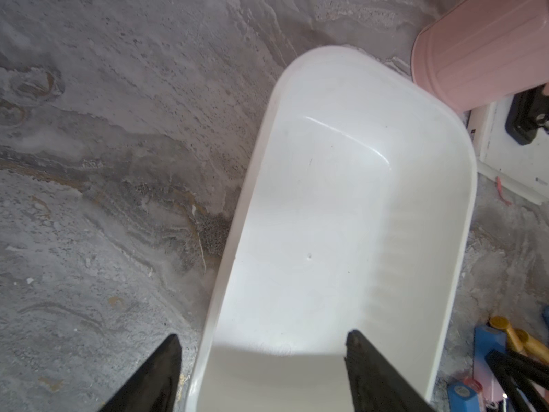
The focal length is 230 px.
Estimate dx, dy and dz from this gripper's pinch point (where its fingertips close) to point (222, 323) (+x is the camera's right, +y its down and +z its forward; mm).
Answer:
(-37, 34, 84)

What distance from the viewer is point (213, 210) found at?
0.583ft

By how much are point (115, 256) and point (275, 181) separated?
0.128 m

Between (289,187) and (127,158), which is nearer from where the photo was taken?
(127,158)

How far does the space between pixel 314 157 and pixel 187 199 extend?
110 millimetres

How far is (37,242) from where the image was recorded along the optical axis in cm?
14.2

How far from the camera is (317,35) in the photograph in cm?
20.6

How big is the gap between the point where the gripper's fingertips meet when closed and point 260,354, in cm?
11.1

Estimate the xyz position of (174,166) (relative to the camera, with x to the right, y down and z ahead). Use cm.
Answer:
(-7.5, -2.7, 16.9)

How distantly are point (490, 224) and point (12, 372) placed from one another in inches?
17.66

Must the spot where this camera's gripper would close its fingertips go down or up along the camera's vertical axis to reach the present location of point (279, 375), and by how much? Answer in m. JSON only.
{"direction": "down", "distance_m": 0.079}

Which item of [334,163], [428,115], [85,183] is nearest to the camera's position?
[85,183]

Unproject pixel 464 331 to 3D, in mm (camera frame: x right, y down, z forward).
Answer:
(213, 132, 267)

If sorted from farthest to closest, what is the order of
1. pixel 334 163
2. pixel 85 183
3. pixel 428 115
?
pixel 334 163 → pixel 428 115 → pixel 85 183

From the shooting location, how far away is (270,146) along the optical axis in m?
0.190

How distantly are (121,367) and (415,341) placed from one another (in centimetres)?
23.0

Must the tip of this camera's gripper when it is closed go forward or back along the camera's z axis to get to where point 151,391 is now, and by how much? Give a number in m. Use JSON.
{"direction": "back", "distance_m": 0.030}

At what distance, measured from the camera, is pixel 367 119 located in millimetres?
188

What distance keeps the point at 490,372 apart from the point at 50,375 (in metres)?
0.413

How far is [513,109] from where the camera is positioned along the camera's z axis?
256mm

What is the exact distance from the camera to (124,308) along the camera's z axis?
15.8 centimetres

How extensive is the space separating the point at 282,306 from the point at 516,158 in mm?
292

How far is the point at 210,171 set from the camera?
0.177 meters

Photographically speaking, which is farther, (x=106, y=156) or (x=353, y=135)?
(x=353, y=135)

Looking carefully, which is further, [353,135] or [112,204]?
[353,135]

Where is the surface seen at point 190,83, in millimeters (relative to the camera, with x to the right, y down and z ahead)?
(-64, -86, 173)

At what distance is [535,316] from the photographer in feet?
1.009
